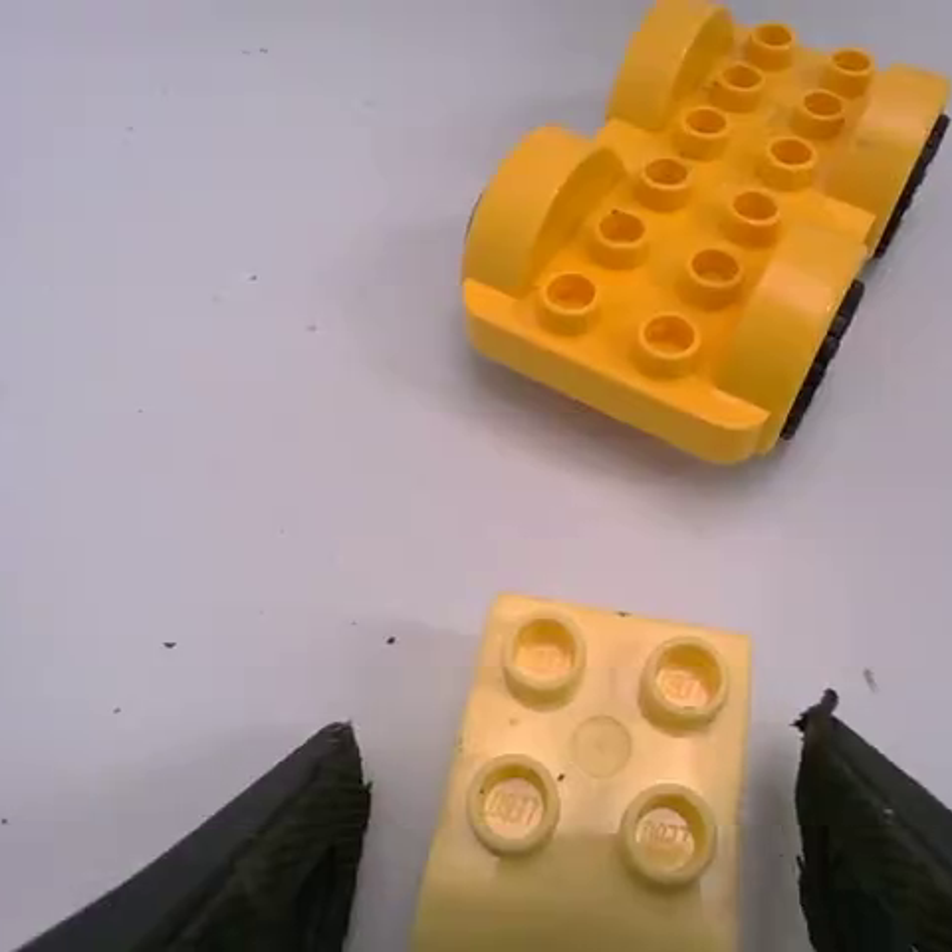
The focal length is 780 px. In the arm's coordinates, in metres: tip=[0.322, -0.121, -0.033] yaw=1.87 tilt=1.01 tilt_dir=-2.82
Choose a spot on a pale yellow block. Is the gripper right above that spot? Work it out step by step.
Pale yellow block: pixel (603, 744)
Going straight down, the gripper lands at: (582, 764)
Gap right in the picture ≈ 0.003 m
Gap up in the picture ≈ -0.001 m
Picture right, in the arm's axes = (cos(yaw), sin(yaw)) = (cos(1.87), sin(1.87)) = (-0.295, 0.956)
Picture up, in the arm's axes = (-sin(yaw), cos(yaw)) = (-0.956, -0.295)
Move = gap right * picture right + gap up * picture up = 0.003 * (-0.295, 0.956) + (-0.001) * (-0.956, -0.295) = (0.000, 0.003) m
Target = tip + move = (0.322, -0.121) + (0.000, 0.003) = (0.322, -0.118) m
Length of the move = sqrt(0.000^2 + 0.003^2) = 0.003 m
Lined up (within 0.02 m)? 0.003 < 0.02, so yes
